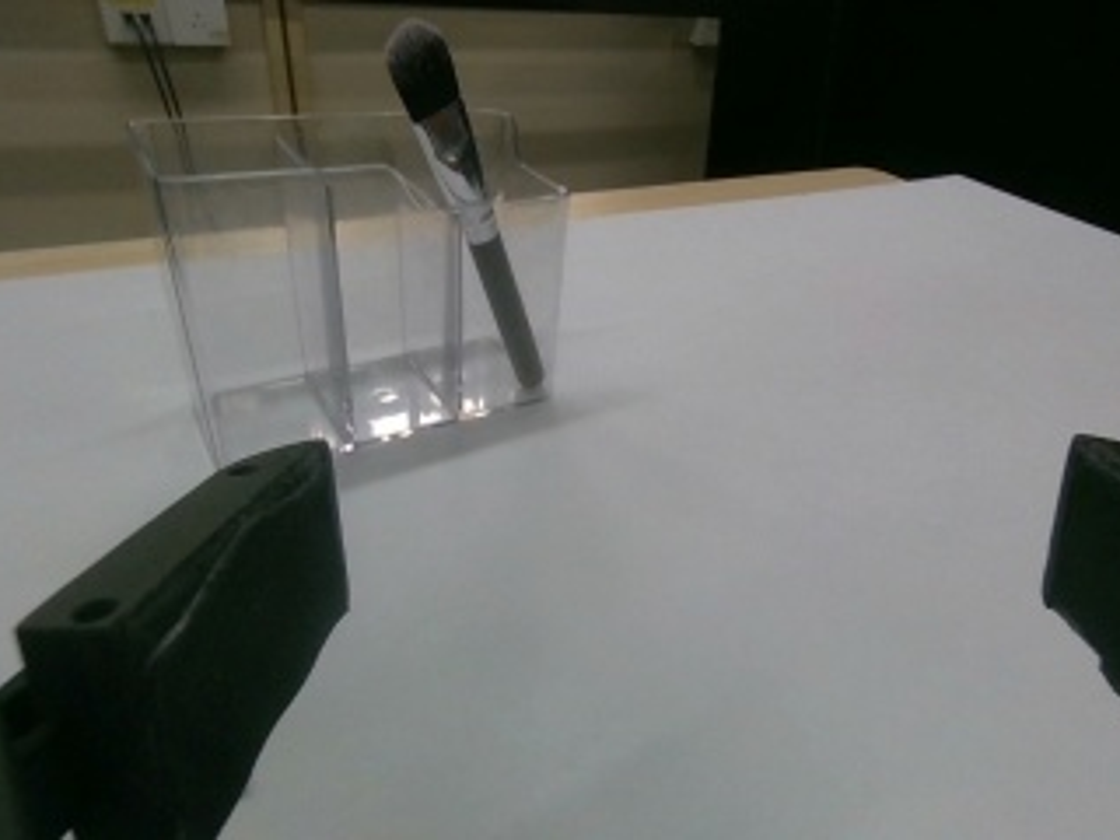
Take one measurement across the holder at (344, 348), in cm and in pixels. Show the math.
Actual size ≈ 12.5 cm
Edges: (173, 293), (563, 249)
Size in the image = √((563 − 173)² + (293 − 249)²) = 392 px
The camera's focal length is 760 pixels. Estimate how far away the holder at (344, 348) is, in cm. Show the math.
Depth = focal length × actual size / size in the image = 760 × 12.5 / 392 = 24.2 cm
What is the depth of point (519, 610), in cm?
22.0
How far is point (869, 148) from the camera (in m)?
1.445
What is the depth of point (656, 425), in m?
0.307
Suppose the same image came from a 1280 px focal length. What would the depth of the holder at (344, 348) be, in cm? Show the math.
Depth = focal length × actual size / size in the image = 1280 × 12.5 / 392 = 40.8 cm
